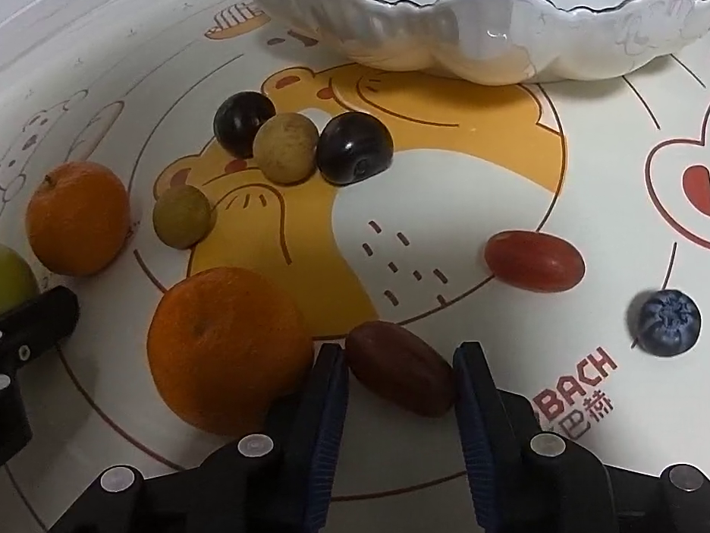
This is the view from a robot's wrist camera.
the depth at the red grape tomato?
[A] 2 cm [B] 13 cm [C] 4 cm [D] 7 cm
B
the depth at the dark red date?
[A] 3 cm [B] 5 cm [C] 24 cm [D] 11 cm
D
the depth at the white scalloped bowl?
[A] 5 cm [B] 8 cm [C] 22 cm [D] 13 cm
D
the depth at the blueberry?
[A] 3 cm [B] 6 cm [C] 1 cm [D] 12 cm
D
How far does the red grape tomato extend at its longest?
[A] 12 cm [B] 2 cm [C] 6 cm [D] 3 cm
D
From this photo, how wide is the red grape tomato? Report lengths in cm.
2 cm.
